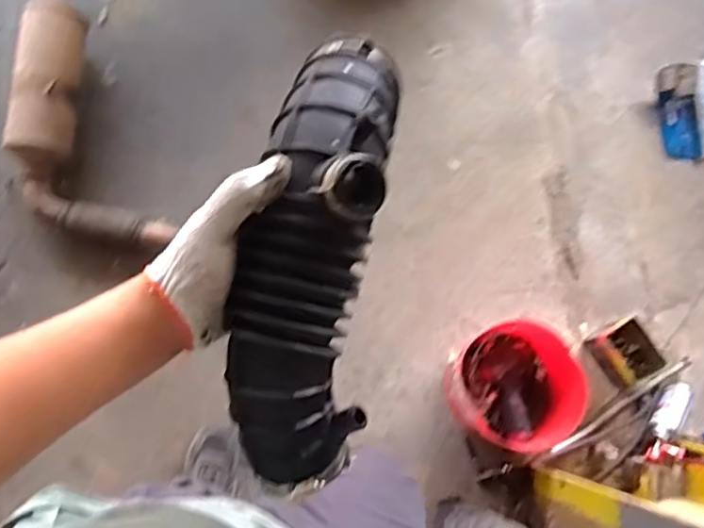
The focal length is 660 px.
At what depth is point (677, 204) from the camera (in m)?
1.727

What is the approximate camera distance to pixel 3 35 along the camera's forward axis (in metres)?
1.652

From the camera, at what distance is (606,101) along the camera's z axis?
175.6 centimetres

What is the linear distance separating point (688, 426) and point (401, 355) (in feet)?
2.348

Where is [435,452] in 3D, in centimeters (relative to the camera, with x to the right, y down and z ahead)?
(19.4, 43.8, 154.3)

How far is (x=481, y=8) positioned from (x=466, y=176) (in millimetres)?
462

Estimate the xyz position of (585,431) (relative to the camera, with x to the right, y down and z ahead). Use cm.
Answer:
(55.0, 39.5, 158.9)

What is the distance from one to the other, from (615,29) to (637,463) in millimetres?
1108

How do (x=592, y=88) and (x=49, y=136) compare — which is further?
(x=592, y=88)

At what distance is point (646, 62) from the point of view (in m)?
1.779

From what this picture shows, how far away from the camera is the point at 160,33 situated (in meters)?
1.702

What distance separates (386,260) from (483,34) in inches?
26.00

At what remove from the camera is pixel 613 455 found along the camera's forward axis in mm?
1534

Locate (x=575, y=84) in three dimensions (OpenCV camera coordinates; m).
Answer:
(0.577, -0.466, 1.743)

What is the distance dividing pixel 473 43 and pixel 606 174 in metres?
0.483

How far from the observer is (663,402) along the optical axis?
1.544 m

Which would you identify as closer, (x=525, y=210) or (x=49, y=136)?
(x=49, y=136)

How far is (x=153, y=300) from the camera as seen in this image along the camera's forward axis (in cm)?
43.3

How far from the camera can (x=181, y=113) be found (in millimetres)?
1721

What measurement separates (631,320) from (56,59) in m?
1.455

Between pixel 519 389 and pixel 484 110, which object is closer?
pixel 519 389
